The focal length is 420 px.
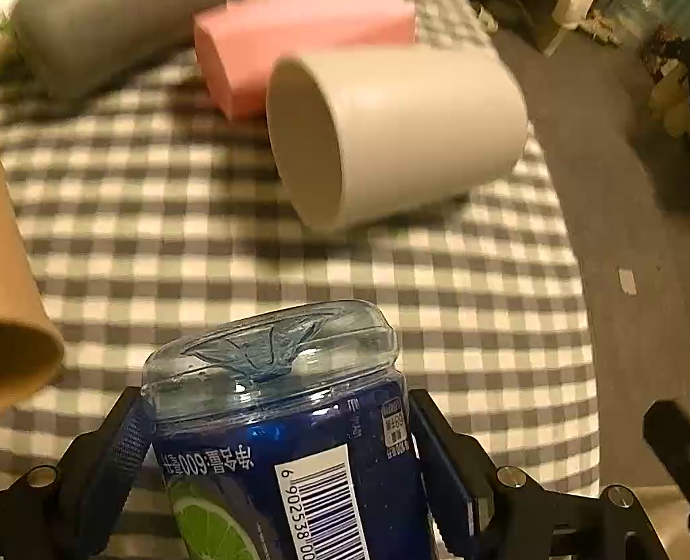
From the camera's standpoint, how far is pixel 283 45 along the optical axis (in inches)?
5.98

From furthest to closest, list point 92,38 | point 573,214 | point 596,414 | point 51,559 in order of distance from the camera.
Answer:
1. point 573,214
2. point 596,414
3. point 92,38
4. point 51,559

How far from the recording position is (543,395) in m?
0.181

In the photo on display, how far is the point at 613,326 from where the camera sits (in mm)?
896

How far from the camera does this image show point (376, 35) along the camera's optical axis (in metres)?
0.163

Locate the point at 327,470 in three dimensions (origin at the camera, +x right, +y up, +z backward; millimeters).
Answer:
(-3, -39, -78)

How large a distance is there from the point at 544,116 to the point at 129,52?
4.073 feet

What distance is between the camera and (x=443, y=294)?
0.603ft

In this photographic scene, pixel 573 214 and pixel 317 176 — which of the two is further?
pixel 573 214

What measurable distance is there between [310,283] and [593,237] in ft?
3.485

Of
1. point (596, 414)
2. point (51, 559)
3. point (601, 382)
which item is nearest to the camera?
point (51, 559)

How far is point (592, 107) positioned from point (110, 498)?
1659 millimetres

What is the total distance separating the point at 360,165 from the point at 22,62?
0.215 meters

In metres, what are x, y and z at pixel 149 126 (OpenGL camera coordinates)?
(-0.091, 0.075, -0.173)

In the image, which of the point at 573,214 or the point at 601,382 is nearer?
the point at 601,382

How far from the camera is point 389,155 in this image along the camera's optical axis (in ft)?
0.434

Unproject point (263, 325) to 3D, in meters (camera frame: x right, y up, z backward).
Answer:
(-0.018, -0.010, -0.091)

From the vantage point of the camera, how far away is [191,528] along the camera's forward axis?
79 mm

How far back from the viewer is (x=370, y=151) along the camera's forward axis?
128 mm

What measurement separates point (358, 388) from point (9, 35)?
0.236m

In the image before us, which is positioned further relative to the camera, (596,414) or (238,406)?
(596,414)

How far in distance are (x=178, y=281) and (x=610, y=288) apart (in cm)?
109.6

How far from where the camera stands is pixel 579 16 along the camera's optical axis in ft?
3.346
